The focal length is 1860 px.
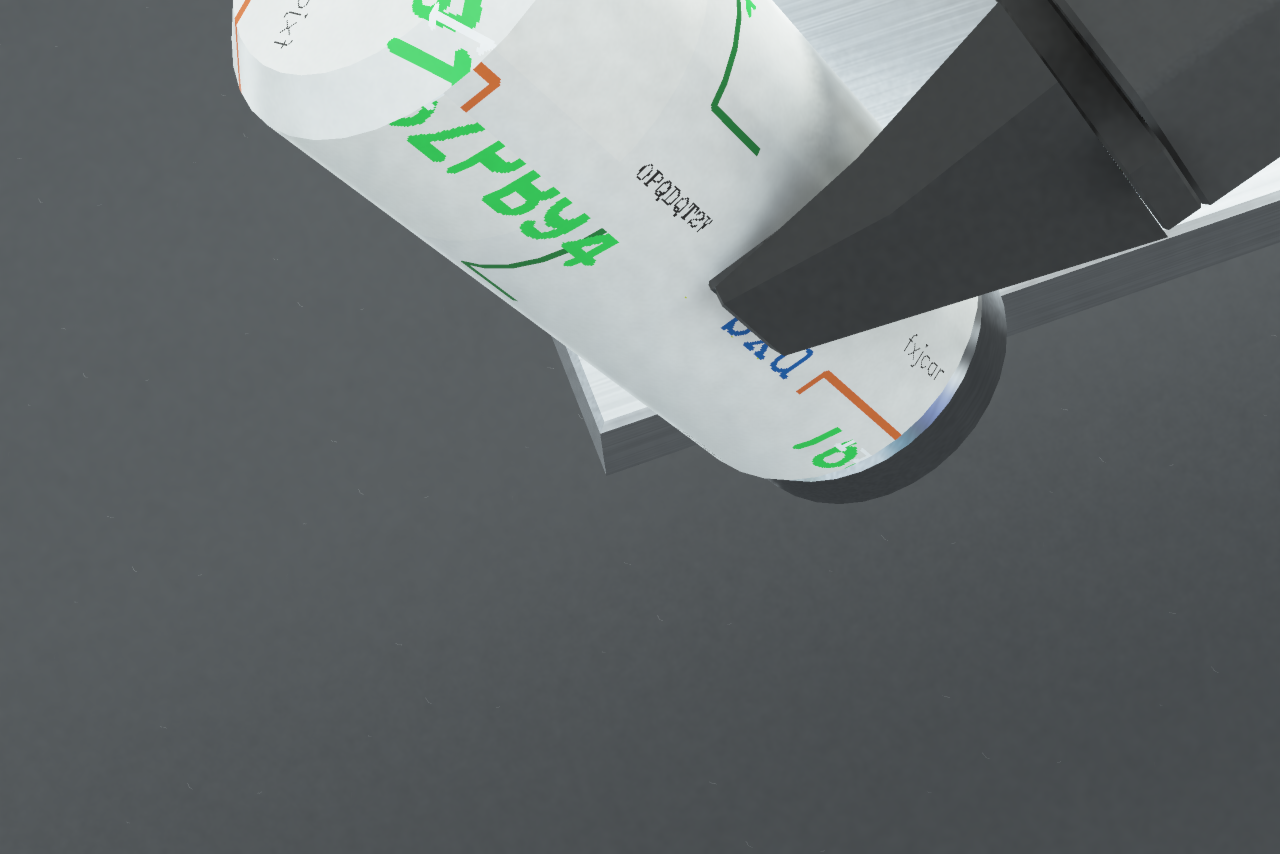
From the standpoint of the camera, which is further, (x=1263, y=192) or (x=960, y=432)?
(x=1263, y=192)

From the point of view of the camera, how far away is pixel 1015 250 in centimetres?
26.3

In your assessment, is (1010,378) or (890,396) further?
(1010,378)

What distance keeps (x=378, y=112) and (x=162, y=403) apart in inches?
43.08

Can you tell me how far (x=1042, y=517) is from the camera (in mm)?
1217

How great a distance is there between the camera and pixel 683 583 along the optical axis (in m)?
1.208

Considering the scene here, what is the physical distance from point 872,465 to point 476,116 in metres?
0.119

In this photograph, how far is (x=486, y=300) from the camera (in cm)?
131.2

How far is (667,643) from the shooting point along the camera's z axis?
119.0 cm

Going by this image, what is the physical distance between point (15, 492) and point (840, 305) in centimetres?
109.1

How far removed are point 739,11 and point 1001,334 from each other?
0.320 feet

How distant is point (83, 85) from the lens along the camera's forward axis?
4.642 feet

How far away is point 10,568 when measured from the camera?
1.235 metres

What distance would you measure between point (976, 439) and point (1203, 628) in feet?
0.624

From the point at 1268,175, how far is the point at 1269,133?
0.282 metres

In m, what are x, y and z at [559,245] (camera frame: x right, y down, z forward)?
(-0.011, -0.025, 0.258)

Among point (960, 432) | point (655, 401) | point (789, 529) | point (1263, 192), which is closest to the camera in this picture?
point (655, 401)

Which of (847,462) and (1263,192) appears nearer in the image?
(847,462)

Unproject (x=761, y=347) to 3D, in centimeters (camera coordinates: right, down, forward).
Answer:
(1.9, -1.2, 28.7)

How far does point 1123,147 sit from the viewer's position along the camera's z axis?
0.242 metres

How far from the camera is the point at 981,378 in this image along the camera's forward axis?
0.326 m

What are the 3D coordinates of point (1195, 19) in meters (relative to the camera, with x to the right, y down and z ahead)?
(0.070, -0.052, 0.235)

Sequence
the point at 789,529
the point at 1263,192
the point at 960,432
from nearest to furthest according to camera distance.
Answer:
1. the point at 960,432
2. the point at 1263,192
3. the point at 789,529
